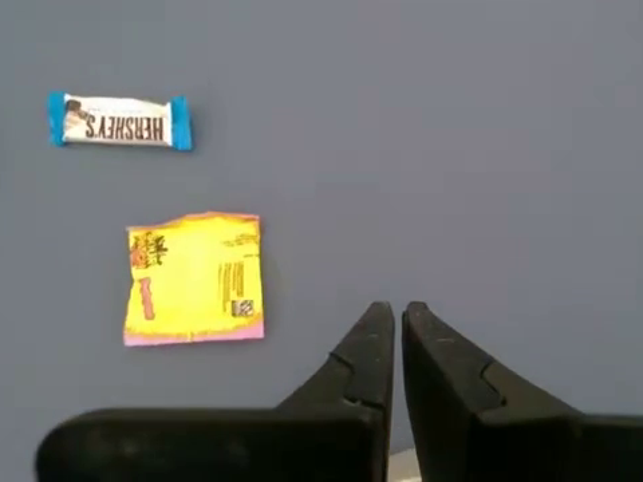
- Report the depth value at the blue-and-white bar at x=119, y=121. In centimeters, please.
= 27.9
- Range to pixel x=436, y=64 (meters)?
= 0.284
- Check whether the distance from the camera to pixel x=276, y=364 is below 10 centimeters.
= No
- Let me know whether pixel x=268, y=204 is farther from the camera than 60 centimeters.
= No
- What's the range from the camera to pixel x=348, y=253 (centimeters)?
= 26.4
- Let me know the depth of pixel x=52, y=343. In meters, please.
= 0.268
